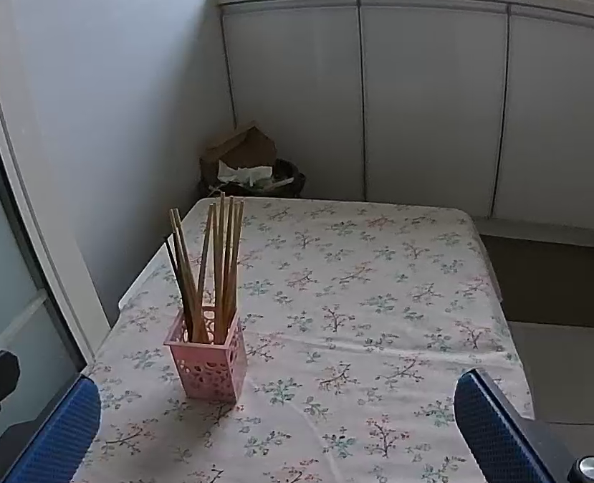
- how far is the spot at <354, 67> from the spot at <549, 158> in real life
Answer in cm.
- Just about 61.7 centimetres.
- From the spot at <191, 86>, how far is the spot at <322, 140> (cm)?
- About 42.4 centimetres, straight-line.
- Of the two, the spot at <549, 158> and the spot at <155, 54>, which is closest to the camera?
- The spot at <155, 54> is nearer.
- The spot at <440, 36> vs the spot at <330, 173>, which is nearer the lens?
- The nearer one is the spot at <440, 36>.
